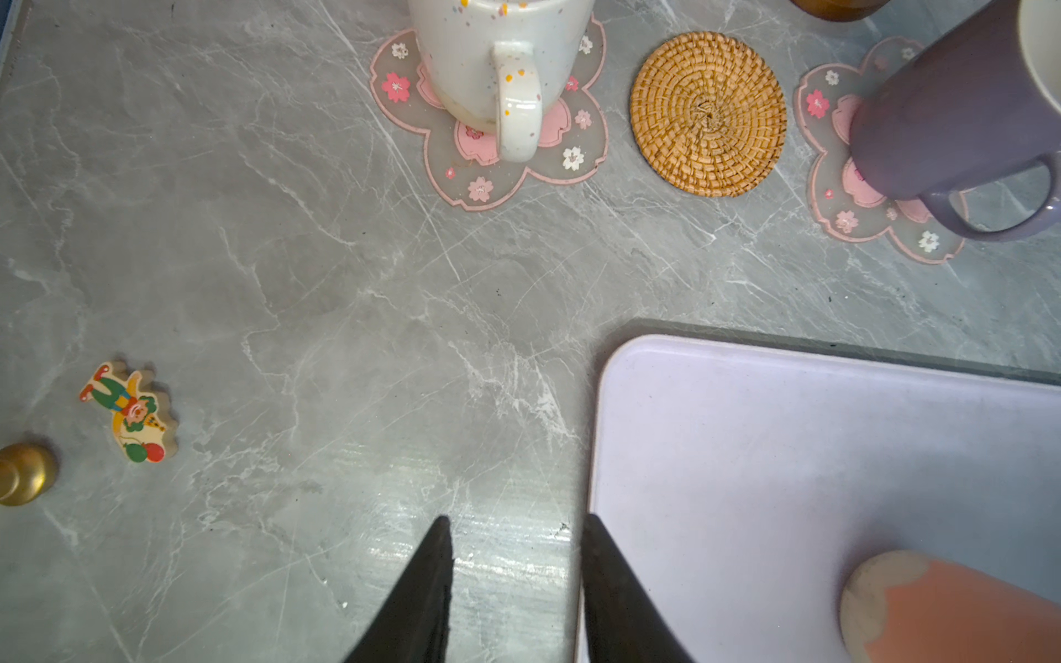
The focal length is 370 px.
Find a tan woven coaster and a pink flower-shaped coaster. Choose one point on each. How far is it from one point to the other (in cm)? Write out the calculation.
Tan woven coaster: at (705, 98), depth ≈ 24.8 cm
Pink flower-shaped coaster: at (477, 180), depth ≈ 23.1 cm
Offset across the image ≈ 16.2 cm
Depth offset = 24.8 - 23.1 = 1.7 cm
Distance = sqrt(offset across the image^2 + depth offset^2) = sqrt(16.2^2 + 1.7^2) = 16.3 cm
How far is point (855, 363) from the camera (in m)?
0.233
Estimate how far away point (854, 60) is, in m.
0.268
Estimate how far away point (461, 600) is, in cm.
21.4
